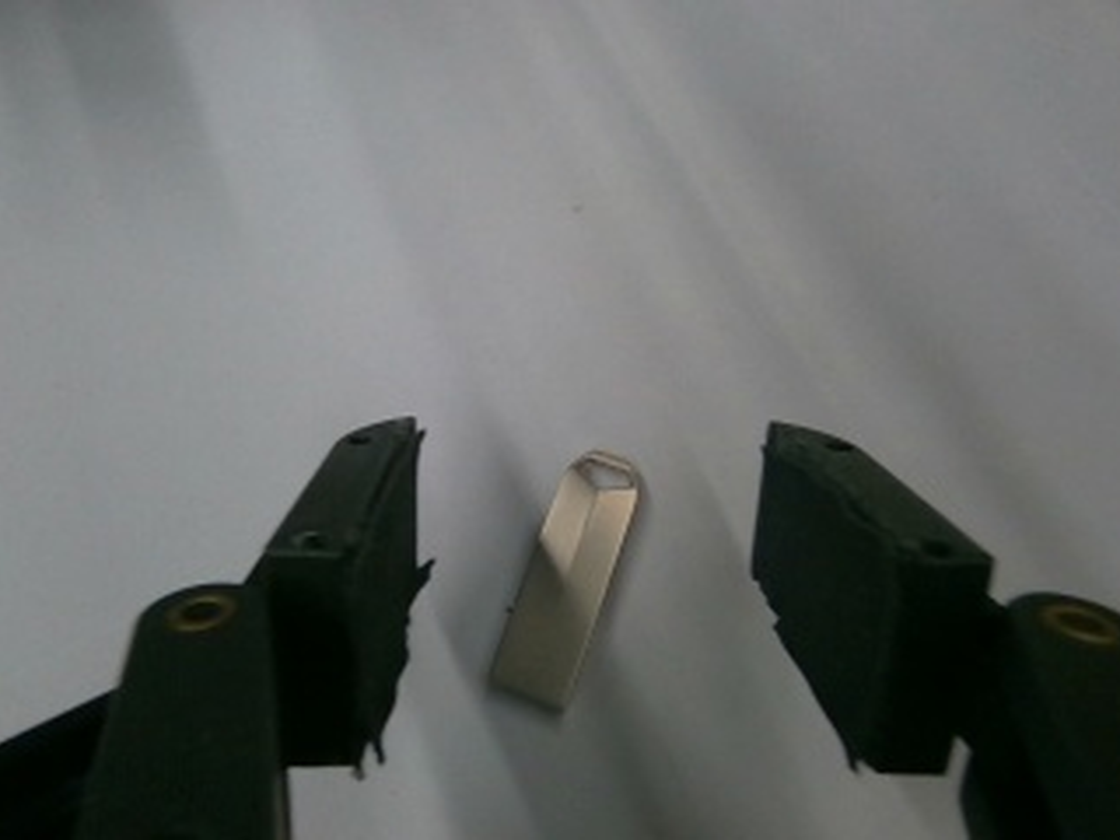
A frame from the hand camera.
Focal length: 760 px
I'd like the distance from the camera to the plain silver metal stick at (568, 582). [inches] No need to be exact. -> 5
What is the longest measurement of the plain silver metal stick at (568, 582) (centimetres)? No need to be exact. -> 4
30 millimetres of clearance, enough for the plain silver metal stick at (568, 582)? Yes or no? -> yes
